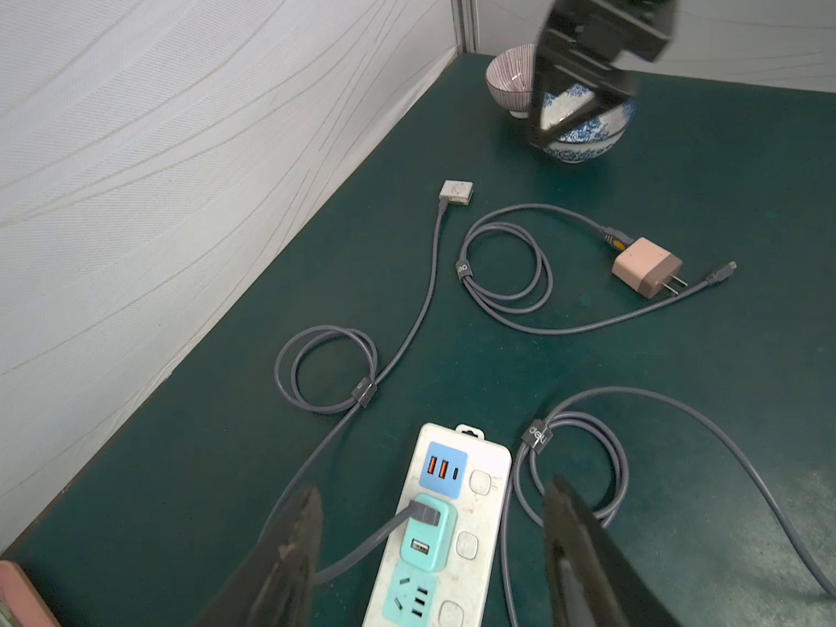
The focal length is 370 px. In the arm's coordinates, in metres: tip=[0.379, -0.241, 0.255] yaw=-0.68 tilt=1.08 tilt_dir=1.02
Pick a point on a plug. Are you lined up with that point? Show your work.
Plug: pixel (645, 265)
Where the gripper would land if lowered straight down: (483, 543)
Gap right in the picture ≈ 0.176 m
Gap up in the picture ≈ 0.212 m
Picture right, in the arm's axes = (cos(yaw), sin(yaw)) = (cos(-0.68), sin(-0.68)) = (0.778, -0.629)
Picture up, in the arm's axes = (-sin(yaw), cos(yaw)) = (0.629, 0.778)
Move = gap right · picture right + gap up · picture up = 0.176 · (0.778, -0.629) + 0.212 · (0.629, 0.778) = (0.270, 0.054) m
Target = tip + move = (0.379, -0.241) + (0.270, 0.054) = (0.649, -0.187) m
Length of the move = √(0.270² + 0.054²) = 0.275 m
Lined up (within 0.02 m)? 0.275 ≥ 0.02, so no
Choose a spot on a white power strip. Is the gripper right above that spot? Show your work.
White power strip: pixel (426, 598)
Where the gripper would land if lowered straight down: (483, 543)
Gap right in the picture ≈ -0.043 m
Gap up in the picture ≈ -0.031 m
Picture right, in the arm's axes = (cos(yaw), sin(yaw)) = (cos(-0.68), sin(-0.68)) = (0.778, -0.629)
Picture up, in the arm's axes = (-sin(yaw), cos(yaw)) = (0.629, 0.778)
Move = gap right · picture right + gap up · picture up = -0.043 · (0.778, -0.629) + (-0.031) · (0.629, 0.778) = (-0.053, 0.003) m
Target = tip + move = (0.379, -0.241) + (-0.053, 0.003) = (0.326, -0.238) m
Length of the move = √((-0.053)² + 0.003²) = 0.053 m
Lined up (within 0.02 m)? 0.053 ≥ 0.02, so no
